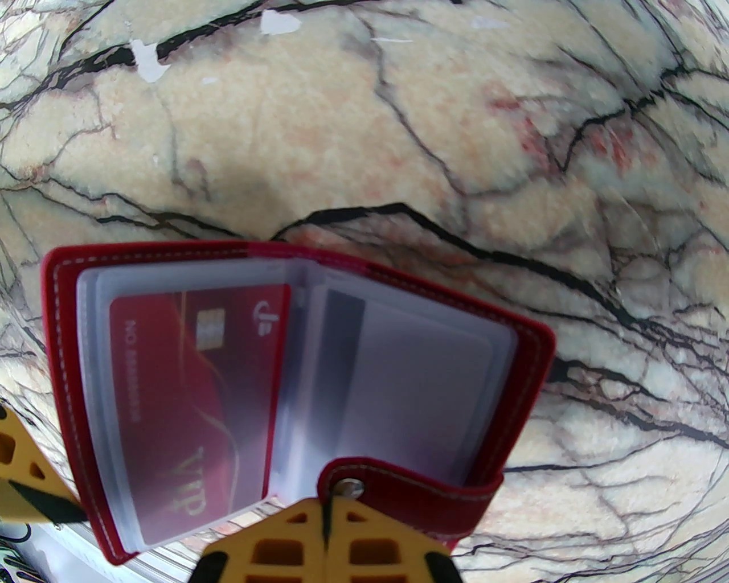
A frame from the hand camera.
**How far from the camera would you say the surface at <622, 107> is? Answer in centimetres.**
8.4 centimetres

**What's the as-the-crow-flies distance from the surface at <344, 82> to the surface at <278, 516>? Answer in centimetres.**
12.1 centimetres

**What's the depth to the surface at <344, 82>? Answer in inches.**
4.1 inches

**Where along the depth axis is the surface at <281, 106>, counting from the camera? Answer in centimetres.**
11.2 centimetres

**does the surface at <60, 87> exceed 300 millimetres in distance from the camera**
No

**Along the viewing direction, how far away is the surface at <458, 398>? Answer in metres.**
0.089 metres

